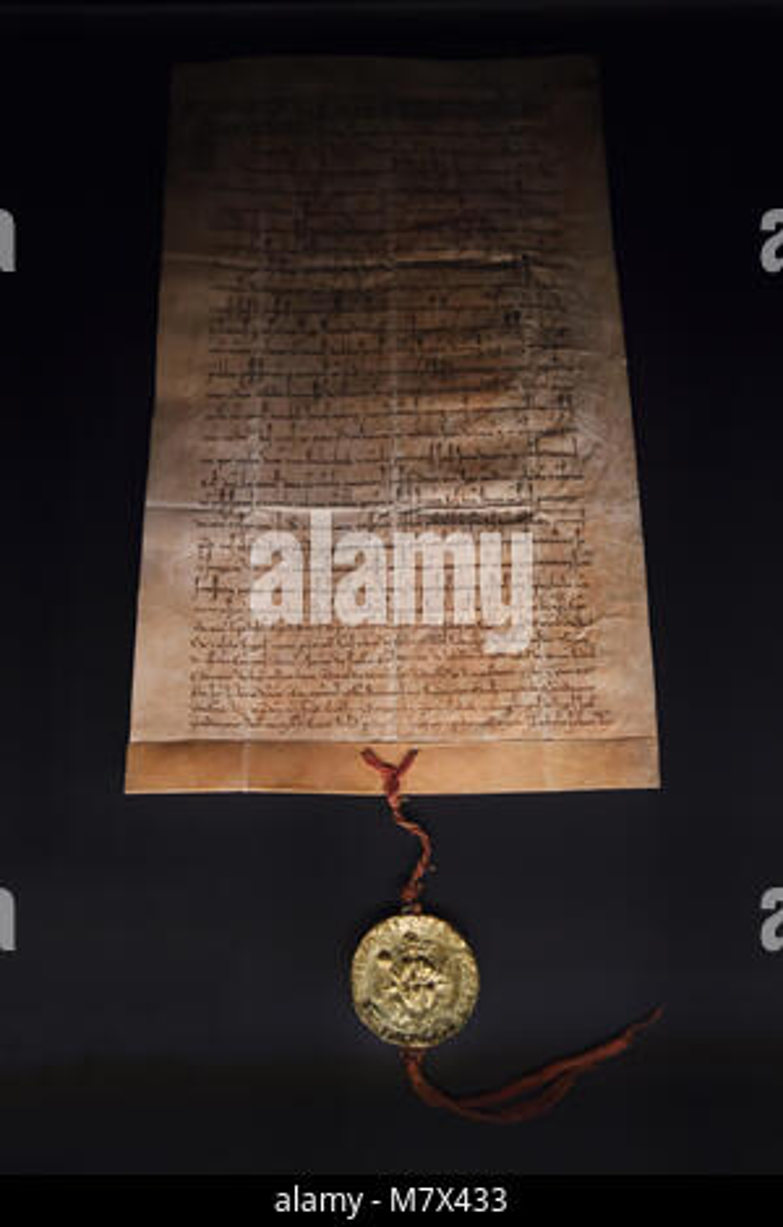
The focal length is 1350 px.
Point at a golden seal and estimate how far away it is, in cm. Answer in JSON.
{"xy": [413, 980], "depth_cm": 67.4}
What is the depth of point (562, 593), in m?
0.703
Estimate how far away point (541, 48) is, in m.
0.755
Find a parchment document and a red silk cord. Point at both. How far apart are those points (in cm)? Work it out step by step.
Parchment document: at (392, 439), depth ≈ 71.4 cm
Red silk cord: at (523, 1087), depth ≈ 67.0 cm
Difference across the image ≈ 33.3 cm
Depth difference = 71.4 - 67.0 = 4.4 cm
Straight-line distance = √(difference across the image² + depth difference²) = √(33.3² + 4.4²) = 33.6 cm
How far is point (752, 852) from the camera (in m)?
0.695
